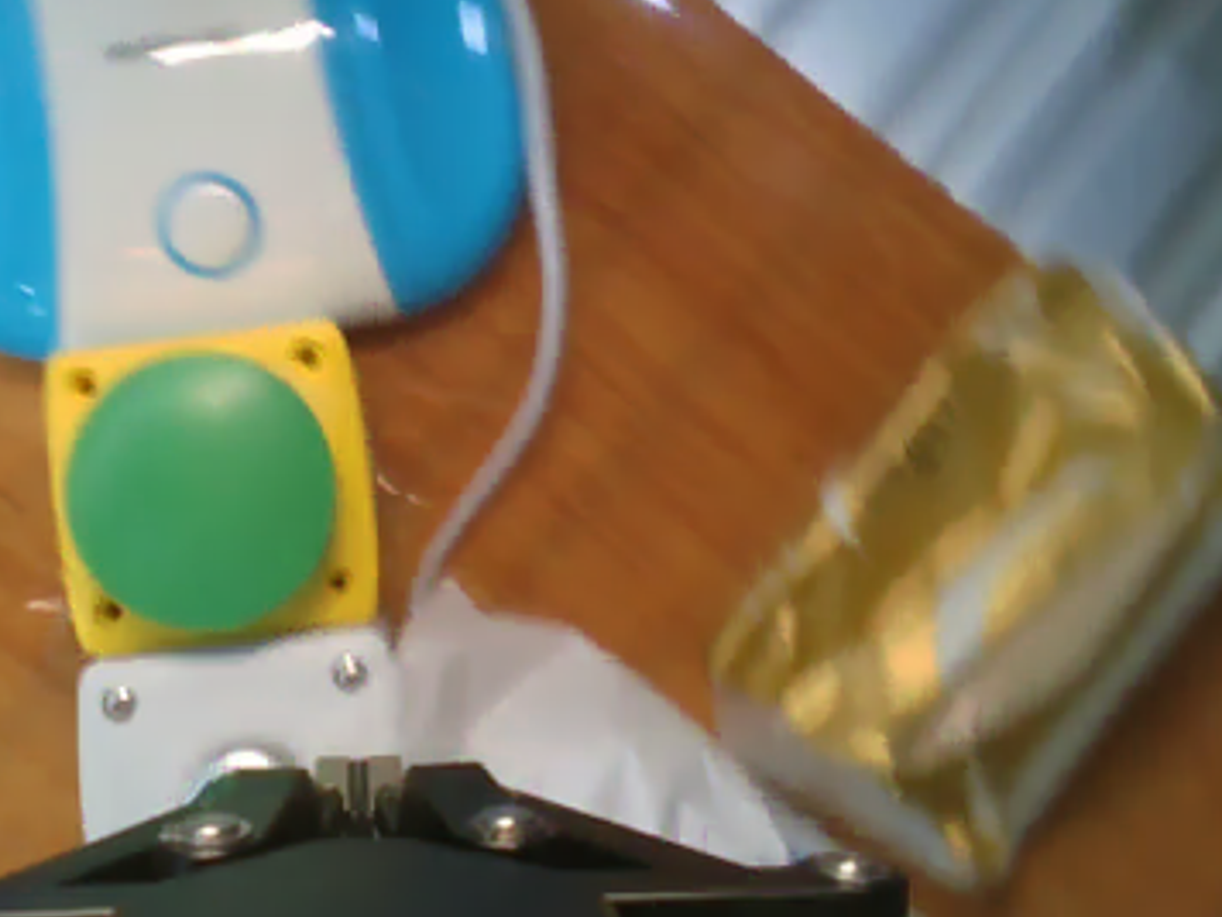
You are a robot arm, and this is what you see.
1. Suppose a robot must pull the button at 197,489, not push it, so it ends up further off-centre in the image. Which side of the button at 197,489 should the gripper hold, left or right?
left
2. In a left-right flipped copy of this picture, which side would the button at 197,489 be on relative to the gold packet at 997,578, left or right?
right
